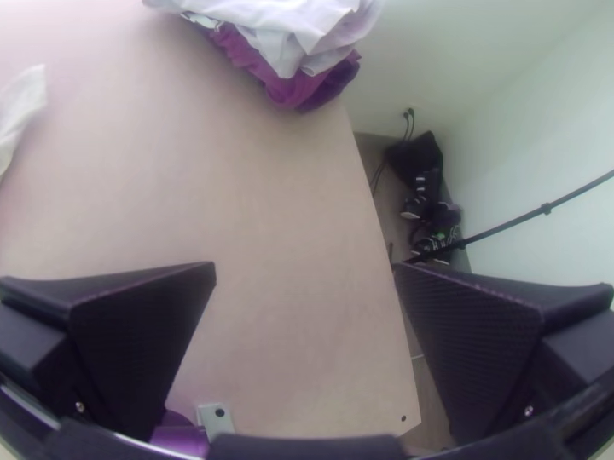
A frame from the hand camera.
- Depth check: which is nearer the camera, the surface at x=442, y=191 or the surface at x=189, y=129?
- the surface at x=189, y=129
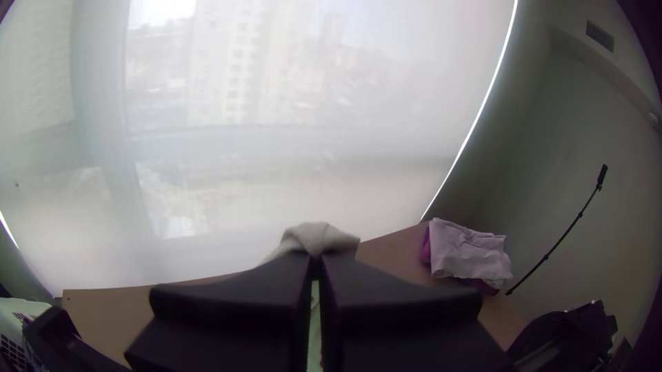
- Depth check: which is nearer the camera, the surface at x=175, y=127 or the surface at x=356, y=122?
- the surface at x=175, y=127
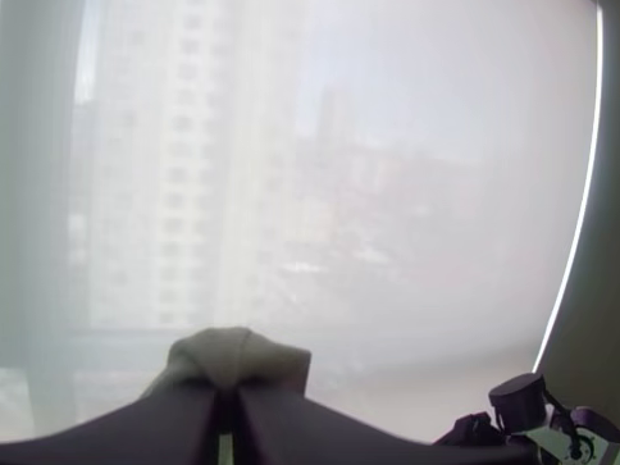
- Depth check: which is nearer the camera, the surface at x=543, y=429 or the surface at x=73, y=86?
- the surface at x=543, y=429
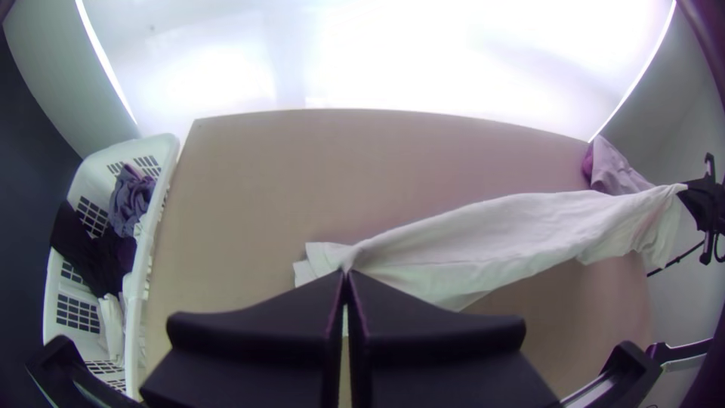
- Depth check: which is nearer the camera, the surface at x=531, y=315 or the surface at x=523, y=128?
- the surface at x=531, y=315
